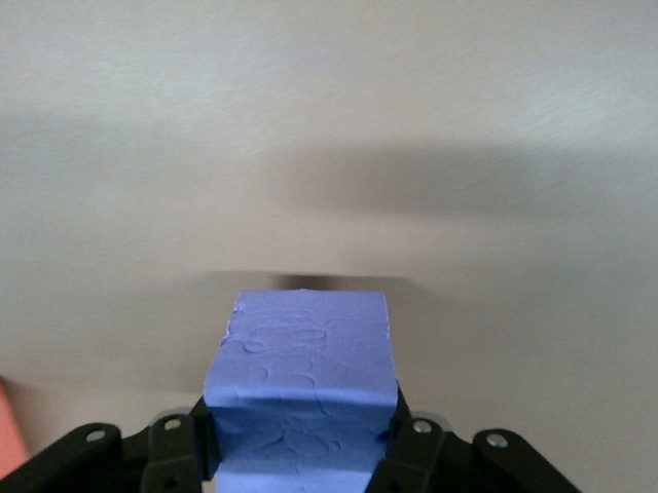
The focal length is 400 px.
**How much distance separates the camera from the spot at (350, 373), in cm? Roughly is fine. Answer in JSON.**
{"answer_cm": 12}

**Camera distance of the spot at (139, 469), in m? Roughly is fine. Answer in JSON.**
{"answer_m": 0.10}

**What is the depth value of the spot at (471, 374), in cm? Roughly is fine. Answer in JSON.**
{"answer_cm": 21}

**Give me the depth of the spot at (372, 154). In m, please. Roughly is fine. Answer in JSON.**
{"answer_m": 0.18}

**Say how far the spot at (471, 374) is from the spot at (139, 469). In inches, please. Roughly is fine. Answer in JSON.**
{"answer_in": 7}

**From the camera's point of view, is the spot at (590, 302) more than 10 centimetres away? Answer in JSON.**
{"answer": true}

